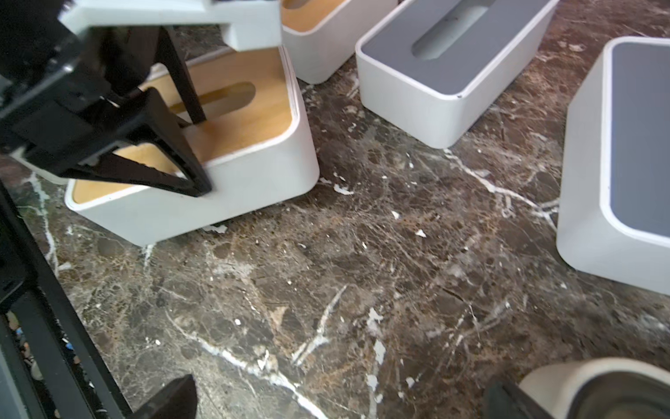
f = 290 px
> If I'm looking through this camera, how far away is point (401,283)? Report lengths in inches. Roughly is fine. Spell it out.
Ten inches.
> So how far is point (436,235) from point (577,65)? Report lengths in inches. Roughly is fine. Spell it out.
Ten inches.
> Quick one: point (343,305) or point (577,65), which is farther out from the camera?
Point (577,65).
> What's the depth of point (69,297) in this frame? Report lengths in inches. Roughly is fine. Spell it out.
Eleven inches.
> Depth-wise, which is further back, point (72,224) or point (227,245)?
Point (72,224).
